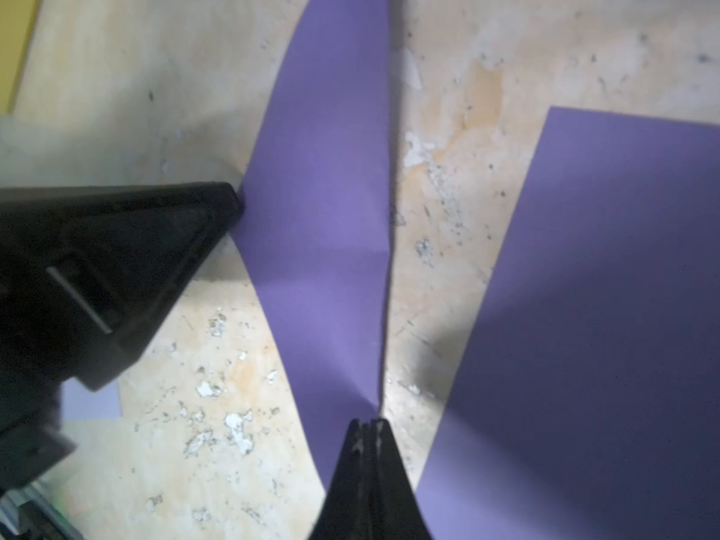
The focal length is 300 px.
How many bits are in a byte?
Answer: Eight bits
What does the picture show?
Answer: Black gripper fingers are over pieces of purple paper on a worn, pale surface with chipped spots.
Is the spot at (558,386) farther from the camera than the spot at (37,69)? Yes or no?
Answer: No.
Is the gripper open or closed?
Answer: The gripper looks open, with its two black fingers apart.
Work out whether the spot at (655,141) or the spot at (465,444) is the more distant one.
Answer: spot at (465,444)
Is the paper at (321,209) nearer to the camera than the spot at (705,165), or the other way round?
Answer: spot at (705,165)
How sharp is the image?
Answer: Somewhat soft and blurry
